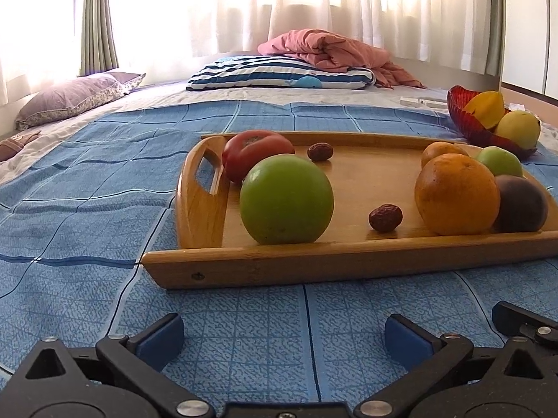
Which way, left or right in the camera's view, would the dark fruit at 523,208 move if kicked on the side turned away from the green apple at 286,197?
left
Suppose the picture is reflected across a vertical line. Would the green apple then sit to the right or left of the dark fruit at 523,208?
right
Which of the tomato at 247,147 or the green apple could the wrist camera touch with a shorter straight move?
the green apple
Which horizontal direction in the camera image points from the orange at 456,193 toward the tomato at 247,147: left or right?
left
